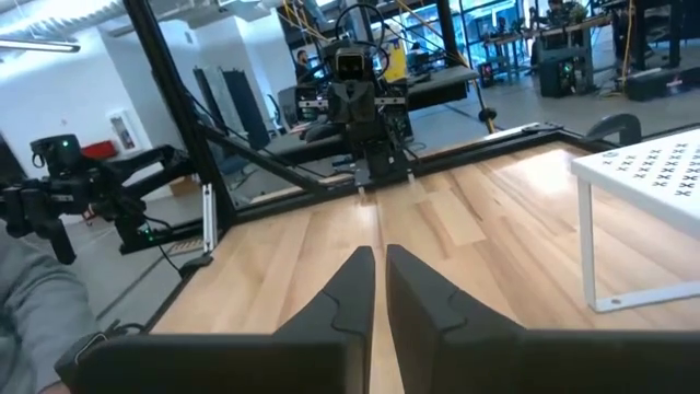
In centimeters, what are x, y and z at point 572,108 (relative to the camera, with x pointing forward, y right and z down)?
(388.8, 249.2, -100.2)

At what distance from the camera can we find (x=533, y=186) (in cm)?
56.3

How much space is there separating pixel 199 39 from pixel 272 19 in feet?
3.434

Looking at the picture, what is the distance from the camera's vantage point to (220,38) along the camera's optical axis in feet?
16.066

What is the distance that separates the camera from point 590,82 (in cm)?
428.5

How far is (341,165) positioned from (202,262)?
0.585 meters

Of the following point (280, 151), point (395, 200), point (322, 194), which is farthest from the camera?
point (280, 151)

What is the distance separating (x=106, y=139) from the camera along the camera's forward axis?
4.557m

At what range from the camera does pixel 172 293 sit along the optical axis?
57.2 cm

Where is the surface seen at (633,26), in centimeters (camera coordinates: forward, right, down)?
(372.8, 304.0, -183.0)

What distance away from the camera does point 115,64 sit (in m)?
4.411

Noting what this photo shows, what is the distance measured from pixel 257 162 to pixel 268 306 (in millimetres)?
385

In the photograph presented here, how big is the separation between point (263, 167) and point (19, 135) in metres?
5.270

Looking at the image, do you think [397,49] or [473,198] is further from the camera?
[397,49]

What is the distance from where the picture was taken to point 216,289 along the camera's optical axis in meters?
0.541

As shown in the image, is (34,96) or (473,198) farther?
(34,96)

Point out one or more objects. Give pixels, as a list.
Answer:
- grey sleeve [32,317]

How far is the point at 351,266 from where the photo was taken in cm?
9.0
